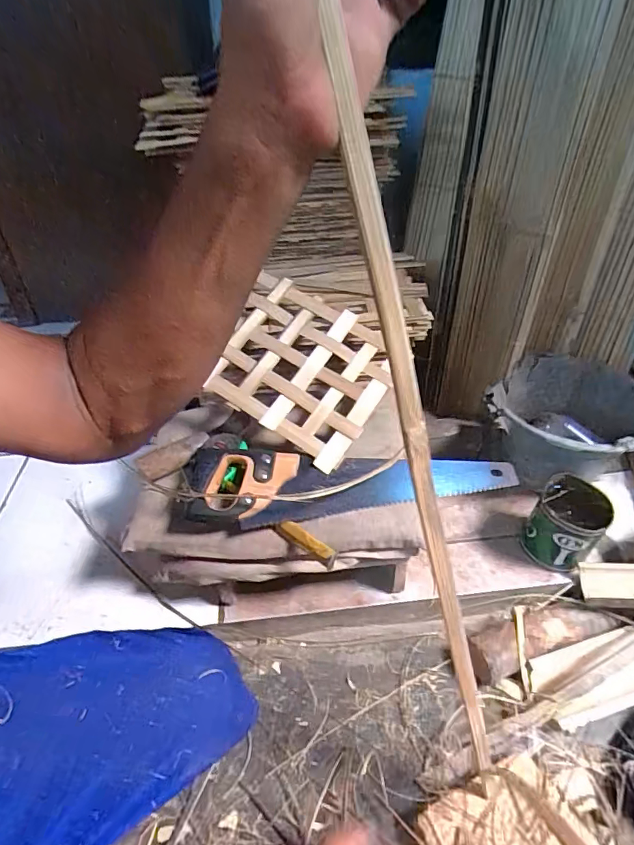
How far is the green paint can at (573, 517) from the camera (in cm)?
72.5
